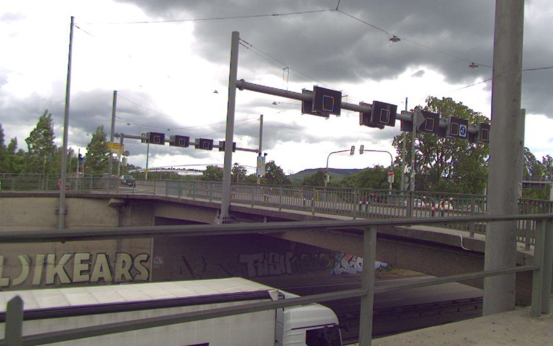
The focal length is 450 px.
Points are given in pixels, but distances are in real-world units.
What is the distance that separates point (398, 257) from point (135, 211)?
2364 centimetres

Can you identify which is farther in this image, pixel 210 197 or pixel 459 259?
pixel 210 197

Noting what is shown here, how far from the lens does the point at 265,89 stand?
22.2m

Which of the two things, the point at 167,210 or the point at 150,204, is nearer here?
the point at 167,210

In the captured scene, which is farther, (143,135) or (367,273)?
(143,135)

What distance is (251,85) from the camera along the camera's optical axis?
852 inches

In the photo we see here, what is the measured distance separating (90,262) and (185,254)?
716 centimetres

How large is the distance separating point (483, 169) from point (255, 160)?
54.8 meters

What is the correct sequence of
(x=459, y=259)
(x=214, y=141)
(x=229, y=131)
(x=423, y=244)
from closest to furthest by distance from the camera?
(x=459, y=259)
(x=423, y=244)
(x=229, y=131)
(x=214, y=141)

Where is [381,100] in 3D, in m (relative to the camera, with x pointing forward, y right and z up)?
(26.04, 5.93, 3.93)

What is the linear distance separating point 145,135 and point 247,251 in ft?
67.8

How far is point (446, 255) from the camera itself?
43.5ft

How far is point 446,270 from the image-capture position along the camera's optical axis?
43.5ft

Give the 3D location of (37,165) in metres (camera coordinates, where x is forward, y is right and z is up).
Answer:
(39.84, -21.59, 0.65)

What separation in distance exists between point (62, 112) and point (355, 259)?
101 feet

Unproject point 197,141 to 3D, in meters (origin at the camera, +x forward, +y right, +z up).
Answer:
(54.98, -9.71, 3.74)

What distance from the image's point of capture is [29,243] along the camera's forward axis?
29386 mm

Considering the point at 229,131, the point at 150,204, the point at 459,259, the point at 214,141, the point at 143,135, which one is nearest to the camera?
the point at 459,259

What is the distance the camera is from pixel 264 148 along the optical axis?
60535mm

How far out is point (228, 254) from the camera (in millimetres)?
37492

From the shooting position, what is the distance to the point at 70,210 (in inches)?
1214

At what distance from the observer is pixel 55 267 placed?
30.2m

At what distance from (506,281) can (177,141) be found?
1796 inches
